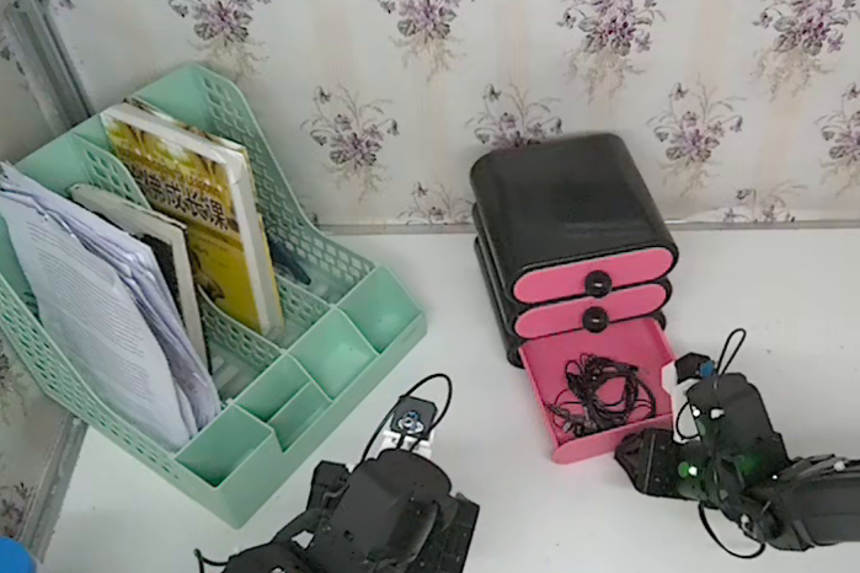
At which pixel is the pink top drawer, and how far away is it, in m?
(593, 277), 0.969 m
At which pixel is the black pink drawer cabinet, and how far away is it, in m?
(571, 236), 0.979 m
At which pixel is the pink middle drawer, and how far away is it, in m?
(594, 314), 1.014 m
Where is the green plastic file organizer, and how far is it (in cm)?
(286, 391), 99.1 cm
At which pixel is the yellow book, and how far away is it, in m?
(196, 177), 0.941 m
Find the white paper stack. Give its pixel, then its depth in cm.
(154, 368), 87.6 cm
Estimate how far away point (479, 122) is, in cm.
115.6
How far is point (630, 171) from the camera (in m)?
1.064
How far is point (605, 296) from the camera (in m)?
0.972
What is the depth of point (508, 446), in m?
0.988
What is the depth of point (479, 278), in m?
1.166
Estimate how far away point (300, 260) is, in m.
1.162
